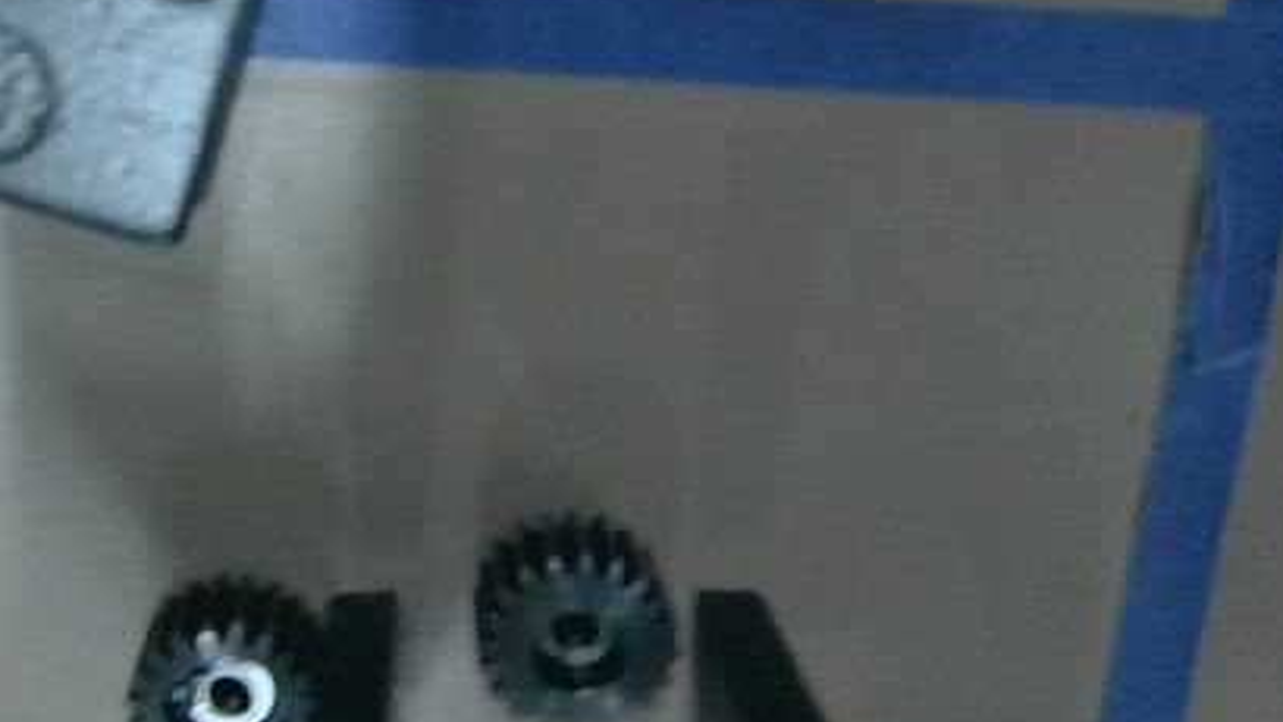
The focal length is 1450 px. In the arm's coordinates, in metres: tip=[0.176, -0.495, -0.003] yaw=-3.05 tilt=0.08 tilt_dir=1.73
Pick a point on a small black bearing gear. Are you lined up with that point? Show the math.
Small black bearing gear: pixel (572, 610)
Going straight down, the gripper lands at: (544, 681)
Gap right in the image ≈ 0.002 m
Gap up in the image ≈ 0.010 m
Image right, in the arm's axes = (cos(yaw), sin(yaw)) = (cos(-3.05), sin(-3.05)) = (-0.996, -0.091)
Image up, in the arm's axes = (-sin(yaw), cos(yaw)) = (0.091, -0.996)
Move = gap right · image right + gap up · image up = 0.002 · (-0.996, -0.091) + 0.010 · (0.091, -0.996) = (-0.001, -0.010) m
New position = tip + move = (0.176, -0.495) + (-0.001, -0.010) = (0.175, -0.505) m
Length of the move = √((-0.001)² + (-0.010)²) = 0.010 m
Lined up (within 0.02 m)? 0.010 < 0.02, so yes
